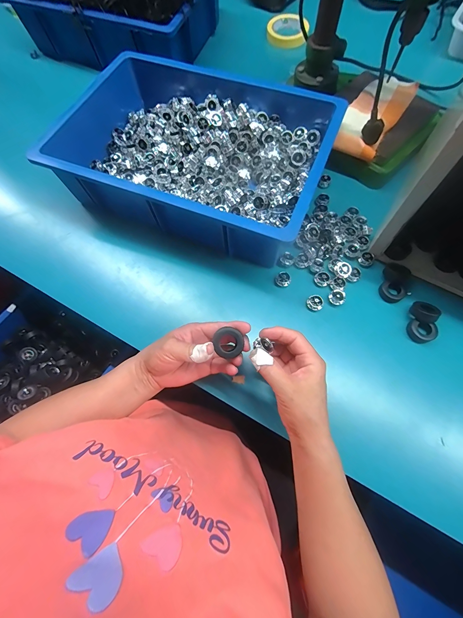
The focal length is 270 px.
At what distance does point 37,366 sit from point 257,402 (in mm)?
537

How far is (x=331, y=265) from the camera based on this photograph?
0.459 m

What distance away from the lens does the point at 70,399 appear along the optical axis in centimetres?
33.9

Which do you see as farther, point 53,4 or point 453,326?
point 53,4

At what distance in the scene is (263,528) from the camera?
0.261 m

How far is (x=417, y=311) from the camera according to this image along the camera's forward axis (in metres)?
0.417

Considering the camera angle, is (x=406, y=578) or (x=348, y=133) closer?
(x=348, y=133)

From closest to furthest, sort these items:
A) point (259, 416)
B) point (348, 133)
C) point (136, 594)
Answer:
point (136, 594) → point (259, 416) → point (348, 133)

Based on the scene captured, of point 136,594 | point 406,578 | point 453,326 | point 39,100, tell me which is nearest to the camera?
point 136,594

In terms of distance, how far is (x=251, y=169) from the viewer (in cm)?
51.8

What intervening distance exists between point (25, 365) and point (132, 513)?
0.590 m

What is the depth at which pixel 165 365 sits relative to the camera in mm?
329

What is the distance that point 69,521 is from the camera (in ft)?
0.601

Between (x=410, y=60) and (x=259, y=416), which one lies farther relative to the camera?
(x=410, y=60)

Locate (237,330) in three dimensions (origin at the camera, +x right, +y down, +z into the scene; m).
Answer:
(0.008, 0.026, 0.326)

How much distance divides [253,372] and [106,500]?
0.244 m

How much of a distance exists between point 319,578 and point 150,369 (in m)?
0.287

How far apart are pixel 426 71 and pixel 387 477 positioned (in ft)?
3.360

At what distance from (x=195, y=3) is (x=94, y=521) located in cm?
92.2

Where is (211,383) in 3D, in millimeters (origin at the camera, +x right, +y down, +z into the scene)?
(-30, 110, 398)

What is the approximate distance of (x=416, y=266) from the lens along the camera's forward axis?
1.468 feet

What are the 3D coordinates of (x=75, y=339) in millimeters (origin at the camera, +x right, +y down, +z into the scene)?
(-383, 76, 656)

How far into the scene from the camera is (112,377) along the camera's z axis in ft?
1.159
